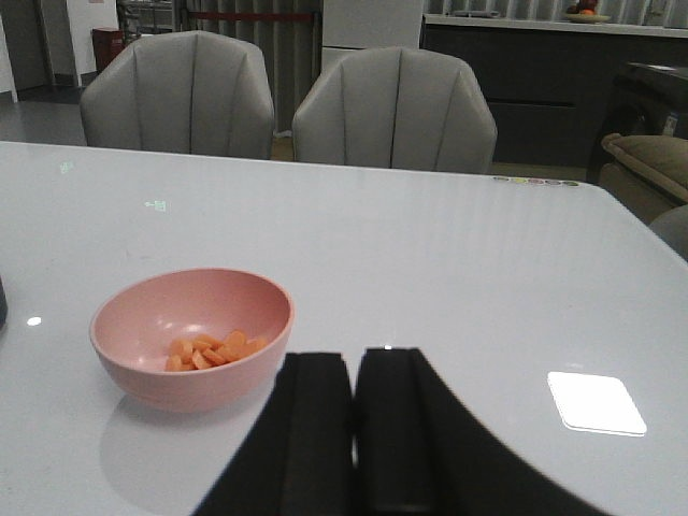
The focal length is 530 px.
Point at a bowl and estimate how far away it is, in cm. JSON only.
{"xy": [163, 309], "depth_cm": 41.1}
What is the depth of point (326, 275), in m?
0.55
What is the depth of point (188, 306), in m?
0.42
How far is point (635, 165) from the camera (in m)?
1.44
